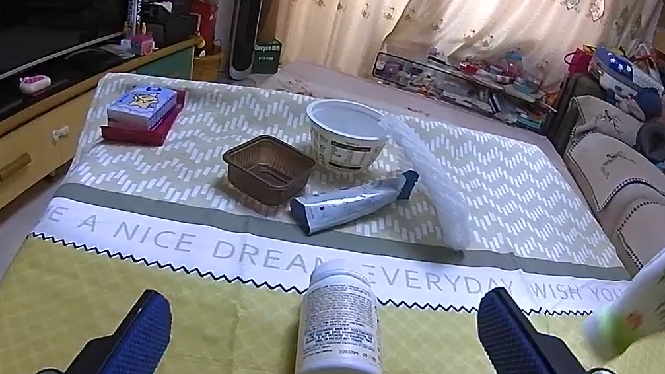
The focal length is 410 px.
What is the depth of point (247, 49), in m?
2.42
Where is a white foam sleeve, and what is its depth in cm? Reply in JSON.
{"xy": [428, 182], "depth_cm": 33.6}
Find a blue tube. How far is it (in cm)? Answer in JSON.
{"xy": [356, 202], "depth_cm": 35.0}
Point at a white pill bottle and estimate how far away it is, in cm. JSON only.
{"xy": [337, 336], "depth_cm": 19.8}
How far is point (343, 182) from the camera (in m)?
0.41
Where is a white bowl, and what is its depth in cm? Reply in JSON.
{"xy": [346, 143], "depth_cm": 38.5}
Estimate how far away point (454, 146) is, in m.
0.51
